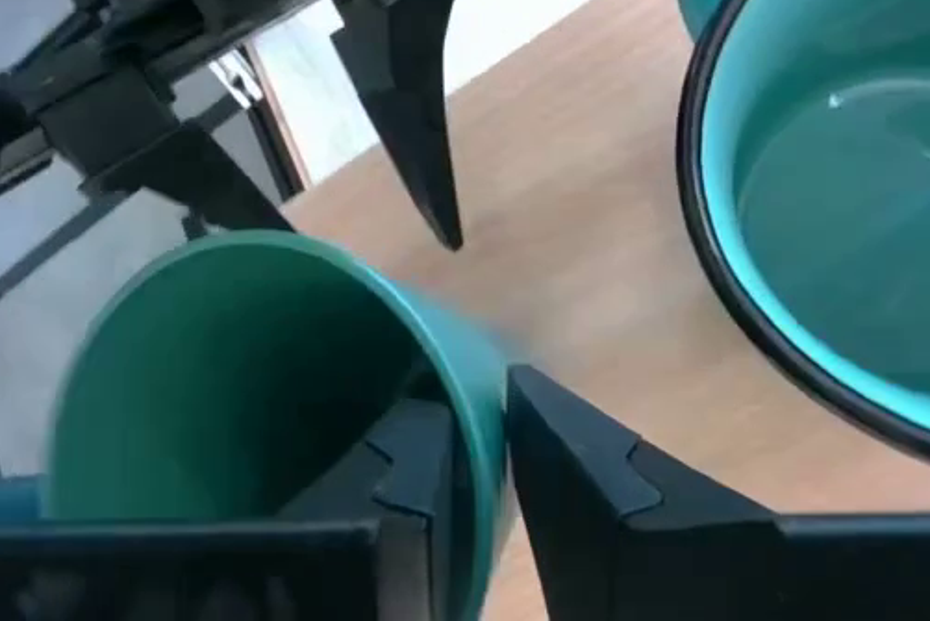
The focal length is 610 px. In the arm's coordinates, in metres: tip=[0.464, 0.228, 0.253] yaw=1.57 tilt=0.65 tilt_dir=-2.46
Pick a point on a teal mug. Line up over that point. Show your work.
Teal mug: pixel (854, 141)
Going straight down, the gripper lands at: (607, 380)
Gap right in the image ≈ 0.075 m
Gap up in the image ≈ 0.070 m
Image right, in the arm's axes = (cos(yaw), sin(yaw)) = (cos(1.57), sin(1.57)) = (0.001, 1.000)
Image up, in the arm's axes = (-sin(yaw), cos(yaw)) = (-1.000, 0.001)
Move = gap right × image right + gap up × image up = 0.075 × (0.001, 1.000) + 0.070 × (-1.000, 0.001) = (-0.070, 0.075) m
Target = tip + move = (0.464, 0.228) + (-0.070, 0.075) = (0.394, 0.303) m
Length of the move = √((-0.070)² + 0.075²) = 0.103 m
Lined up already (within 0.02 m)? 0.103 ≥ 0.02, so no
